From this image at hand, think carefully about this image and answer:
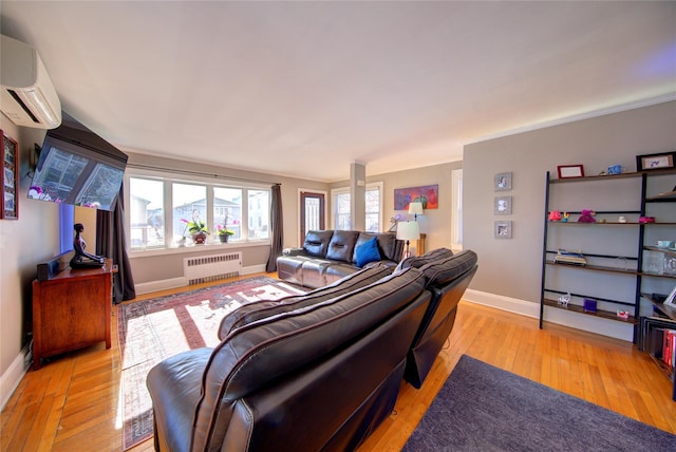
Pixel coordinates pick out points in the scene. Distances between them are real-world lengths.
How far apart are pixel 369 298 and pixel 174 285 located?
420 centimetres

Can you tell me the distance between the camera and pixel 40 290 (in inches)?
70.9

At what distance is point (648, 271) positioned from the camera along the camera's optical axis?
2.13m

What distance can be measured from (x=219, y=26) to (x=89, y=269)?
237 cm

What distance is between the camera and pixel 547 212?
2.55m

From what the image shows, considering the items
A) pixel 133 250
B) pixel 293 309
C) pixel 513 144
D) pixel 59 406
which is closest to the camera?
pixel 293 309

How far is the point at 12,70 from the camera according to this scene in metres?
1.33

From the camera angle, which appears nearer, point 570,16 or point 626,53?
point 570,16

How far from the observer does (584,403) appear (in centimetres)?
152

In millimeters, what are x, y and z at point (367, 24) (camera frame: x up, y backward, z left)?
(1119, -1300, -162)

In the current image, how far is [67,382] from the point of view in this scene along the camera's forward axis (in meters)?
1.69

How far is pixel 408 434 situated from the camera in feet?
4.33

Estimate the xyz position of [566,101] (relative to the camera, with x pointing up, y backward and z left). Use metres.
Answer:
(1.17, -2.21, -2.16)

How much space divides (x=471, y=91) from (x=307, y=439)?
2510mm

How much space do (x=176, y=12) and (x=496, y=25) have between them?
5.71ft

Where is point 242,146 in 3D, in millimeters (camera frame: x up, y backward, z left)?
(1158, -3395, 1388)

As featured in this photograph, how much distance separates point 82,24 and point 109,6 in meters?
0.27

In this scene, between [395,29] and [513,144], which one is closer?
[395,29]

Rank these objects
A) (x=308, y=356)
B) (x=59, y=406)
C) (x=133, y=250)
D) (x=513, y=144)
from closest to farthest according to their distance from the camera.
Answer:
(x=308, y=356), (x=59, y=406), (x=513, y=144), (x=133, y=250)

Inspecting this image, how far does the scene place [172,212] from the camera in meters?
3.96

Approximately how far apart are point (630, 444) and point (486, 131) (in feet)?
9.47

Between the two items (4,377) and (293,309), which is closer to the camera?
(293,309)

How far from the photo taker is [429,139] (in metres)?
3.16
